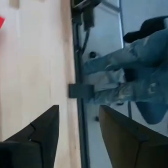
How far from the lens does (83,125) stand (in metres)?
0.270

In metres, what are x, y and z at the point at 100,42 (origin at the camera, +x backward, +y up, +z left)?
(-1.580, 0.428, -0.160)

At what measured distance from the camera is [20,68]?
203 millimetres

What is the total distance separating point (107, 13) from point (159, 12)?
1.523 metres

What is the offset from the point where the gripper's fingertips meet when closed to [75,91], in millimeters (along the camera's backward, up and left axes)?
(-147, 8, 13)

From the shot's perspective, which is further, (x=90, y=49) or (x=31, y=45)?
(x=90, y=49)

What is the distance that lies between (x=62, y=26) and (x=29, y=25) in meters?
0.063

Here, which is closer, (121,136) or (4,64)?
(121,136)

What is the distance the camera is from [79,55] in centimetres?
28.4

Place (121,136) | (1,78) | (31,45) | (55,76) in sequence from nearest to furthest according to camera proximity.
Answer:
(121,136), (1,78), (31,45), (55,76)

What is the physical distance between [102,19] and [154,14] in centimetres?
142.9

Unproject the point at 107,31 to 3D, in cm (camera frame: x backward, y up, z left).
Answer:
(-169.0, 57.3, -25.2)

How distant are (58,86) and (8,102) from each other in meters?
0.082

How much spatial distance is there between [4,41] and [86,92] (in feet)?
0.505

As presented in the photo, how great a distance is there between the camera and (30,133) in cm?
6.2

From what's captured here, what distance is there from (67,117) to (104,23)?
1615mm

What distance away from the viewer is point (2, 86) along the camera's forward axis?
18.5 centimetres

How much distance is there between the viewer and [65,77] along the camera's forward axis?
10.04 inches

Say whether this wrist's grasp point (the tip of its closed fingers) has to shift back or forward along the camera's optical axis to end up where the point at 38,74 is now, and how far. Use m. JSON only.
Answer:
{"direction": "forward", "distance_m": 0.112}

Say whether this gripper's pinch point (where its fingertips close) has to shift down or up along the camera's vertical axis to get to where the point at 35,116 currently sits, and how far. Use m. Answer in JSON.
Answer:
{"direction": "down", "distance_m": 0.027}

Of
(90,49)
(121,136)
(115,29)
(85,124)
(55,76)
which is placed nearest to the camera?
(121,136)

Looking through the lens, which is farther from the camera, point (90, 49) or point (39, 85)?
point (90, 49)

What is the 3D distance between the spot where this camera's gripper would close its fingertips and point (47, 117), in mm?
34

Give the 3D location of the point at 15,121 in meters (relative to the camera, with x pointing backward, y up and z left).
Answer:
(-0.190, -0.049, 0.091)

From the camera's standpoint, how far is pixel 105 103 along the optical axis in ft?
3.535

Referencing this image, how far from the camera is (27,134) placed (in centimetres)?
6.1

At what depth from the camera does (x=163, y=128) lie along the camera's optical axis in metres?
2.363
